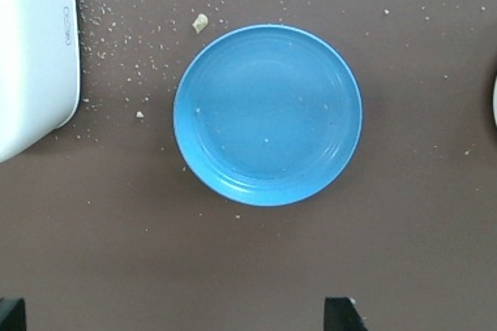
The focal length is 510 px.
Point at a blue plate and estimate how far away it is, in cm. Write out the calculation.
Pixel: (266, 111)
Opposite edges: (174, 115), (361, 115)
Apparent size = 361 − 174 = 187 px
Actual size ≈ 19.8 cm
Depth = focal length × actual size / apparent size = 510 × 19.8 / 187 = 54.0 cm
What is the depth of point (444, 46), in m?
0.529
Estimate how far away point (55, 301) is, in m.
0.633
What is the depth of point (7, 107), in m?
0.404
